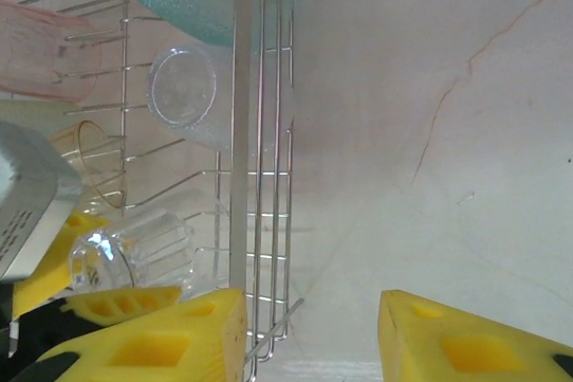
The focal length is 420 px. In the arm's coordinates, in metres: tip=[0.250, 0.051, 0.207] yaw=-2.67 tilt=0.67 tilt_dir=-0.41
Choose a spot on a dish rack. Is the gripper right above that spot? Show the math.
Dish rack: pixel (272, 212)
Where the gripper would land: (447, 222)
Gap right in the picture ≈ -0.133 m
Gap up in the picture ≈ 0.002 m
Picture right, in the arm's axes = (cos(yaw), sin(yaw)) = (cos(-2.67), sin(-2.67)) = (-0.891, -0.454)
Picture up, in the arm's axes = (-sin(yaw), cos(yaw)) = (0.454, -0.891)
Move = gap right · picture right + gap up · picture up = -0.133 · (-0.891, -0.454) + 0.002 · (0.454, -0.891) = (0.119, 0.059) m
New position = tip + move = (0.250, 0.051) + (0.119, 0.059) = (0.369, 0.110) m
Distance to move = √(0.119² + 0.059²) = 0.133 m
Lined up (within 0.02 m)? 0.133 ≥ 0.02, so no
